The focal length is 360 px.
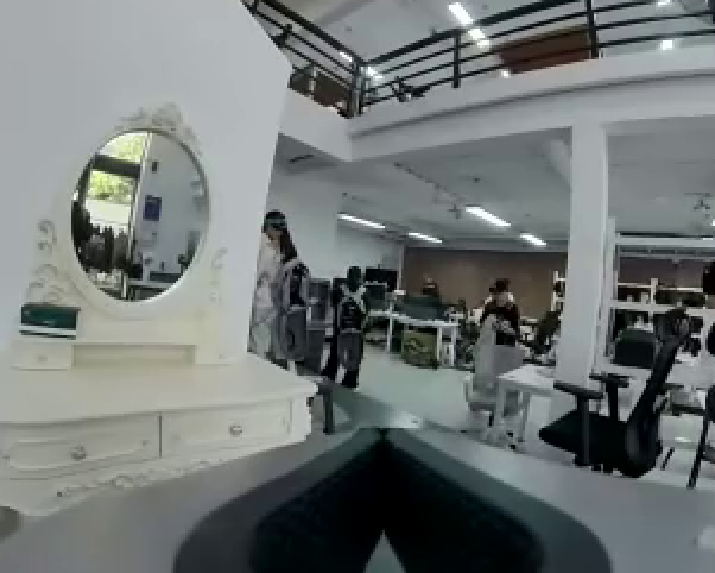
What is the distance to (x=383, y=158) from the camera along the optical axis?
3.318 m

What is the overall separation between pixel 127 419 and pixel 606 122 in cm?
280.6

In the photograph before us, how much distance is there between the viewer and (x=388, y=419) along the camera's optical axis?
9.450 feet

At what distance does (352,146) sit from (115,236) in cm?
297.1

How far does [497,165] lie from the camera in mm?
3712

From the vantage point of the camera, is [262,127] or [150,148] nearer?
[150,148]

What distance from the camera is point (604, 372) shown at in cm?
197.7

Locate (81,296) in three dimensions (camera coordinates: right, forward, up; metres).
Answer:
(-0.822, 0.930, -0.039)

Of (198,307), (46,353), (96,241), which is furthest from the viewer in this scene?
(198,307)

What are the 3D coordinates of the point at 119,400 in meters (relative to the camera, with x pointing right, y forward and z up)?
(-0.562, 0.755, -0.276)

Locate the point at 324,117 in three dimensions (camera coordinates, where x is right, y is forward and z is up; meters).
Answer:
(-0.336, 3.264, 1.644)

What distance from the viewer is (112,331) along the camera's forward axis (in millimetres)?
997

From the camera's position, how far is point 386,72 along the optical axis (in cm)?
349.0

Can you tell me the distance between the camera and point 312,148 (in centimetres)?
326.0

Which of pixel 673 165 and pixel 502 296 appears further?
pixel 502 296

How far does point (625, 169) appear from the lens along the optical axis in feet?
9.442

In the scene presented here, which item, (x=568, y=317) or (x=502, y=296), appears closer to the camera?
(x=568, y=317)

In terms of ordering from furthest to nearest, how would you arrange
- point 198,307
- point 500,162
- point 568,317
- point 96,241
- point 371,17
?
point 371,17
point 500,162
point 568,317
point 198,307
point 96,241

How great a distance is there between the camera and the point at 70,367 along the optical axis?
83.6cm

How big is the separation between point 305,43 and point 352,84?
2.341 ft

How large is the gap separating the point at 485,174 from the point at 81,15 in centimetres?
409.8

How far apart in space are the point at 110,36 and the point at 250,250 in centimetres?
88.8

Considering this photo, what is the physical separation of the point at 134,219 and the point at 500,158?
3543mm
